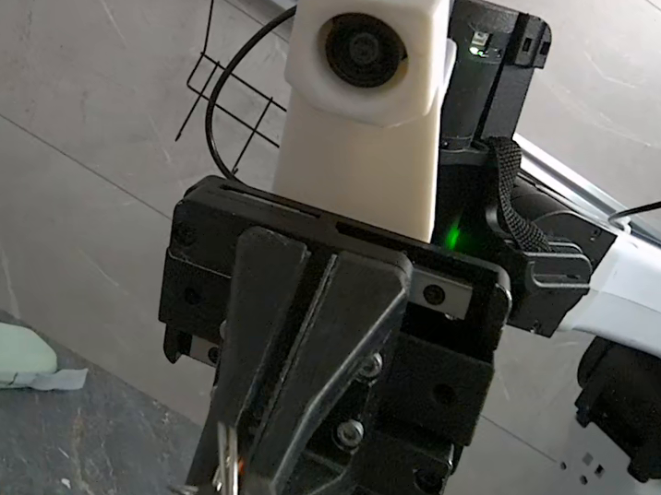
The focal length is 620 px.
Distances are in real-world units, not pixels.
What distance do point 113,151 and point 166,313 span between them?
1.888 ft

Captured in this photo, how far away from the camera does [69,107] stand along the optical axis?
2.272 ft

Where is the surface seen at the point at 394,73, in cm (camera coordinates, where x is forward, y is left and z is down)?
(14.6, -1.4, -3.9)

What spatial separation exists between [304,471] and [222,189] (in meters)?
0.080

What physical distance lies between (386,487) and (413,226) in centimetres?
7.2

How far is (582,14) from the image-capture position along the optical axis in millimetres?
746

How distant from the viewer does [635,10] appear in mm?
754

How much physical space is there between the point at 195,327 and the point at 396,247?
67 millimetres

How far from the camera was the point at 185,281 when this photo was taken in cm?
19.1

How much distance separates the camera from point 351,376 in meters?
0.153

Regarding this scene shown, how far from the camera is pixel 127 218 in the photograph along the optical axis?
746 mm

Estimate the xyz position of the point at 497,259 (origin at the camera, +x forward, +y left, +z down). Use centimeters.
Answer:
(28.2, -6.8, 0.3)

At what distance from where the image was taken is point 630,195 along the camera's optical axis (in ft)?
2.717

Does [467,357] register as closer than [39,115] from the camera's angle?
Yes

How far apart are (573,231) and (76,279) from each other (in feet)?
2.055

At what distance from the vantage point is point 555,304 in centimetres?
30.3

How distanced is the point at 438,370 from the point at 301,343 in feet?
0.174

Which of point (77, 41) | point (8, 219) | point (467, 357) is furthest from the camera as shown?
point (8, 219)

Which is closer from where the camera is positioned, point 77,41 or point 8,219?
point 77,41

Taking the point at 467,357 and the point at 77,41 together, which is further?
the point at 77,41

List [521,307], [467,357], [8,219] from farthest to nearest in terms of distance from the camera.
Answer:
[8,219] → [521,307] → [467,357]

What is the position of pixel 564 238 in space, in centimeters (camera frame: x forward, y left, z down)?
(31.1, -10.5, -0.7)

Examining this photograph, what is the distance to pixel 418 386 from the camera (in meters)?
0.189
